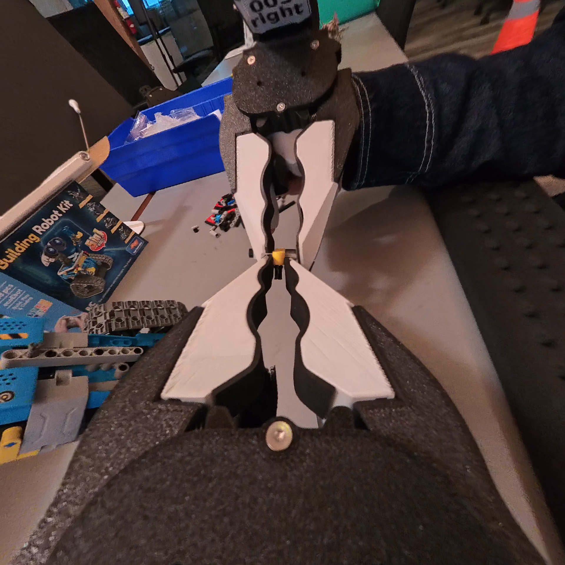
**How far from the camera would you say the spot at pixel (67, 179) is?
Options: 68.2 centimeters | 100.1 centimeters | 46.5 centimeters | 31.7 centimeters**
31.7 centimeters

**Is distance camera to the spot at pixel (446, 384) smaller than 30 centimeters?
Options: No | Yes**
Yes

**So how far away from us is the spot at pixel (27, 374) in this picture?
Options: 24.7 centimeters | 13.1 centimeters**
13.1 centimeters

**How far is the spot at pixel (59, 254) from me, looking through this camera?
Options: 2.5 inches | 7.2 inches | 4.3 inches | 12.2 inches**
12.2 inches

